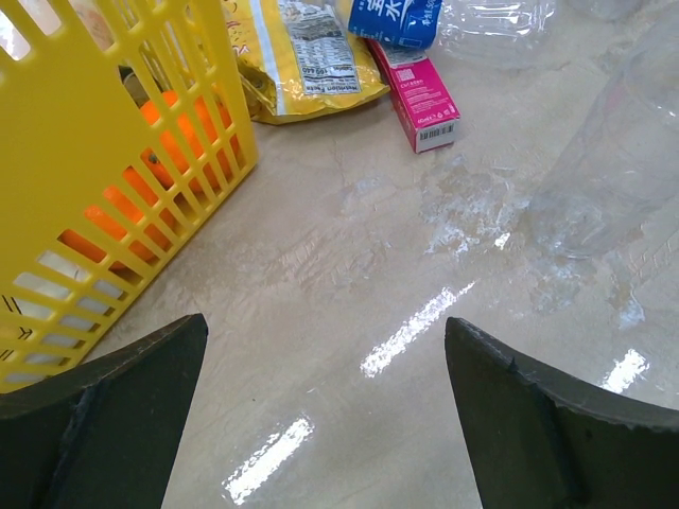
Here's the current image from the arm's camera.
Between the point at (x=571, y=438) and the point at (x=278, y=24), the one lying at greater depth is the point at (x=278, y=24).
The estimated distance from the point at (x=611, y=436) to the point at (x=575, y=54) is 409 millimetres.
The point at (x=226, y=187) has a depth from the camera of 327 millimetres.
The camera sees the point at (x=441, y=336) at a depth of 288 millimetres.
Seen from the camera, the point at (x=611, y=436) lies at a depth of 62 millimetres.
